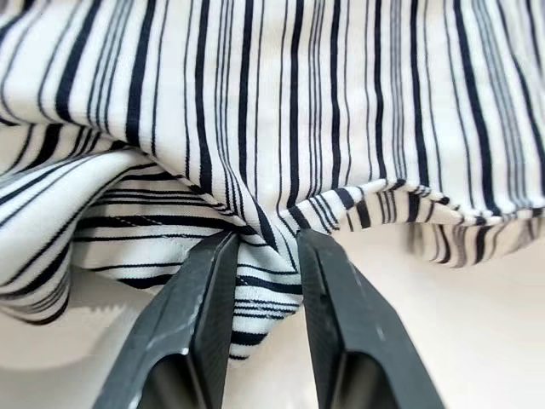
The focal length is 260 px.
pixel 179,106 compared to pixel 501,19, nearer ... pixel 179,106
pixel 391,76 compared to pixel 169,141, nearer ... pixel 169,141
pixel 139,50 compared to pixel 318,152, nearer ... pixel 139,50
